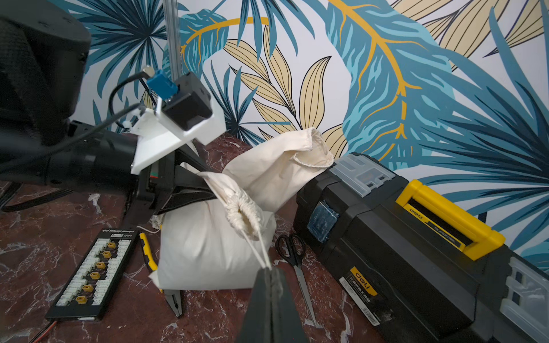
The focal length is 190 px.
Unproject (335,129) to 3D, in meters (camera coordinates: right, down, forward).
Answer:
(0.189, -0.105, 0.555)

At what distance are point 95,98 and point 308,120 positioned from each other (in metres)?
0.679

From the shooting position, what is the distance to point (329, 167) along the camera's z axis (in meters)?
0.397

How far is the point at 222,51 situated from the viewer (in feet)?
2.133

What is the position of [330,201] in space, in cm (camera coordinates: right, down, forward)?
(11.6, 6.0, 37.0)

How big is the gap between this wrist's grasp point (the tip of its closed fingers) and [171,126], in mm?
129

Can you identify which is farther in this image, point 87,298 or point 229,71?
point 229,71

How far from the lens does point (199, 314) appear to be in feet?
1.070

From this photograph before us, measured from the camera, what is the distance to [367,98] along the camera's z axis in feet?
1.586

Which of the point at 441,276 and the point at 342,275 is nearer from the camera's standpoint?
the point at 441,276

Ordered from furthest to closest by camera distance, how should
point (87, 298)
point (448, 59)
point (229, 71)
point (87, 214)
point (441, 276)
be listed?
1. point (229, 71)
2. point (87, 214)
3. point (448, 59)
4. point (87, 298)
5. point (441, 276)

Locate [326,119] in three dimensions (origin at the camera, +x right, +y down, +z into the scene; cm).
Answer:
(16.3, -13.2, 55.5)

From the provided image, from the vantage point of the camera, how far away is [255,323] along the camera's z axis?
62 millimetres

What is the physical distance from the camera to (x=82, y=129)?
0.163 metres

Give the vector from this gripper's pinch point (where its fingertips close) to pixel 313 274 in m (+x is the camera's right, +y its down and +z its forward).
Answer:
(0.093, 0.162, 0.320)

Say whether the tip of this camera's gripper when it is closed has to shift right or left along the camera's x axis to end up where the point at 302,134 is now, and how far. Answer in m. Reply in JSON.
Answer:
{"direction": "right", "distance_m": 0.054}

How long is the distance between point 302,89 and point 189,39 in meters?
0.471

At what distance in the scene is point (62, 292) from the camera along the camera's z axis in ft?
0.987

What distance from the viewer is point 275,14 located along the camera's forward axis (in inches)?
20.29

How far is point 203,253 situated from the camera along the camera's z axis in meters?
0.251

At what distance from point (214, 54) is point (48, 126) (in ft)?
2.090

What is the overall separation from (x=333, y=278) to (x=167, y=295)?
1.060 feet

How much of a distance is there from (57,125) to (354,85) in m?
0.533

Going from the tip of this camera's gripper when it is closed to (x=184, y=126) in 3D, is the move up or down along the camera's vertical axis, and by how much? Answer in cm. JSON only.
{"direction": "up", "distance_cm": 8.3}

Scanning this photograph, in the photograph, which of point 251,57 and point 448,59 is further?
point 251,57

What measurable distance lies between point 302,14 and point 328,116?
0.811 ft

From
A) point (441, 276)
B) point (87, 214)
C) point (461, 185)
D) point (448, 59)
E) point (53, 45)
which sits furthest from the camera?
point (461, 185)
